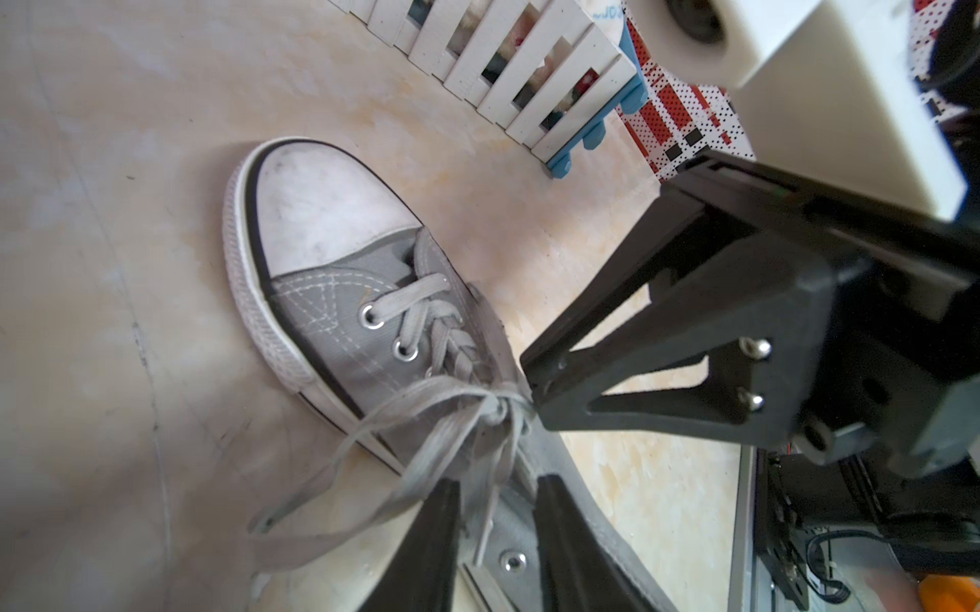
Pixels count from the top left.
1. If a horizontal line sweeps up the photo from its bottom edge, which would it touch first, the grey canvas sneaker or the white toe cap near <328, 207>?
the grey canvas sneaker
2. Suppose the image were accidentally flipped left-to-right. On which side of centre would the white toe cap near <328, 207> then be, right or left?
right
